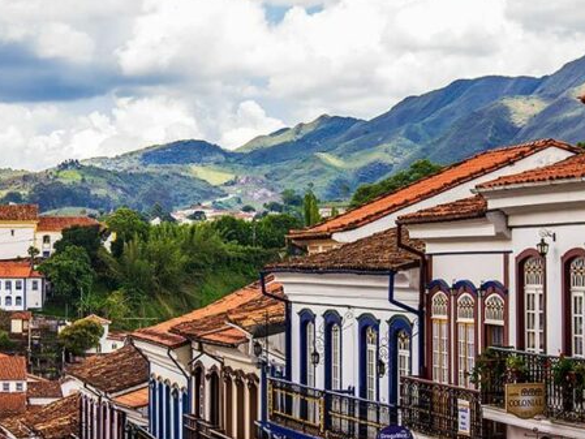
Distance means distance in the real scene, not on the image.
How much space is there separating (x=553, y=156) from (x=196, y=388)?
11305 mm

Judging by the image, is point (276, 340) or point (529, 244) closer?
point (529, 244)

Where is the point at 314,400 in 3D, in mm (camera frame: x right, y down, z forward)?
(363, 2968, 28466)

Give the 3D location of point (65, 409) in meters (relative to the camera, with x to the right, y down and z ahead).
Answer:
(-8.14, 6.83, 62.55)

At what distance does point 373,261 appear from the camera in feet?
87.0

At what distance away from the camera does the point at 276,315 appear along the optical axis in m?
32.0

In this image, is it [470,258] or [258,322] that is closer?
[470,258]

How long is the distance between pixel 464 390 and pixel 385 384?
177 inches

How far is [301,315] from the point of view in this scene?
3021 cm

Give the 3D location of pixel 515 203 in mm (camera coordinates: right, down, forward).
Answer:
(2708, -190, 21061)

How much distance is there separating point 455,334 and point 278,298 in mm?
7746

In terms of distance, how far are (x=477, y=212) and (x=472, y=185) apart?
801cm

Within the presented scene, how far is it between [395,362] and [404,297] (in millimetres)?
1210

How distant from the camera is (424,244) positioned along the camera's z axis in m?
25.4

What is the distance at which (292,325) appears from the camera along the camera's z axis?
101 ft

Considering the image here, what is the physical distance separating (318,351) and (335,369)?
71 centimetres

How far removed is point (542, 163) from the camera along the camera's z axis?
3085 cm

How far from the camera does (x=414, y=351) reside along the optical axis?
25246 millimetres

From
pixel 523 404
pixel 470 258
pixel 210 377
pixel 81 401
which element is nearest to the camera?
pixel 523 404

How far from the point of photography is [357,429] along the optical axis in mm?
26674

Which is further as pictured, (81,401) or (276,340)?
(81,401)

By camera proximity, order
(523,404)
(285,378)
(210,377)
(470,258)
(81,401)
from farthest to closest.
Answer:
(81,401), (210,377), (285,378), (470,258), (523,404)

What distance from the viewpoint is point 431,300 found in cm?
2471
